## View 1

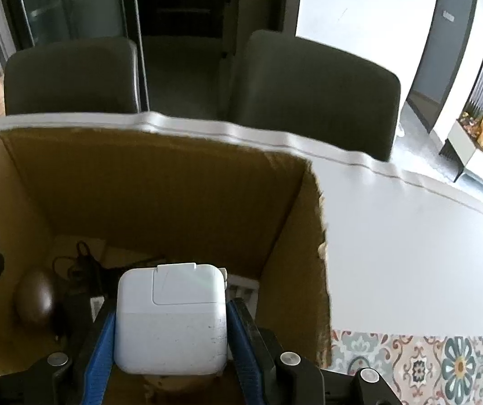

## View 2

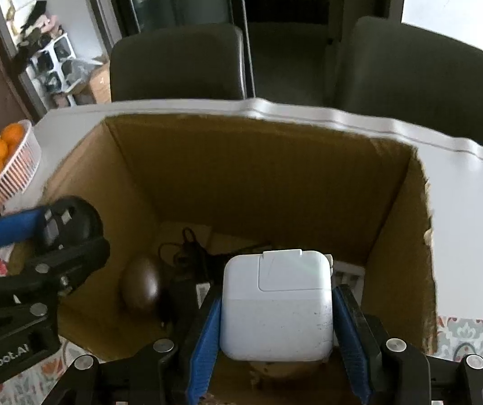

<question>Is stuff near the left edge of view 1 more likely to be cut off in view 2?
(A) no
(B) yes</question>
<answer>(A) no</answer>
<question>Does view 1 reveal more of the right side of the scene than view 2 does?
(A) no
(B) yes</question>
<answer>(B) yes</answer>
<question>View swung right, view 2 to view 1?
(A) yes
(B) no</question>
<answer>(A) yes</answer>
